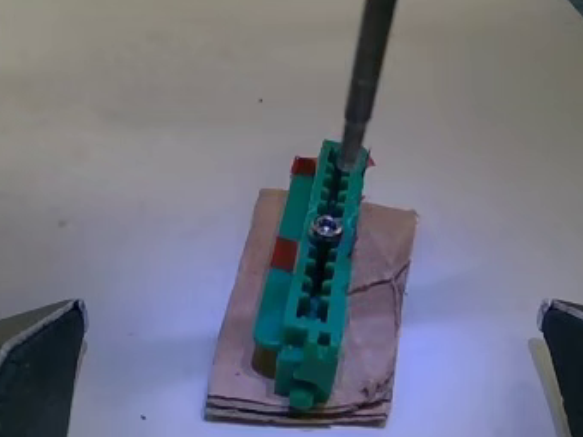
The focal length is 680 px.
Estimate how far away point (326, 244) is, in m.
0.094
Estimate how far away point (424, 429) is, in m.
0.099
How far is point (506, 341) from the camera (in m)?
0.109
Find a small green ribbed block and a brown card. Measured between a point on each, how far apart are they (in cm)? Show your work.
Small green ribbed block: at (302, 307), depth ≈ 9.1 cm
Brown card: at (240, 395), depth ≈ 9.6 cm
Offset across the image ≈ 1.5 cm
Depth offset = 9.6 − 9.1 = 0.5 cm
Straight-line distance = √(offset across the image² + depth offset²) = √(1.5² + 0.5²) = 1.6 cm
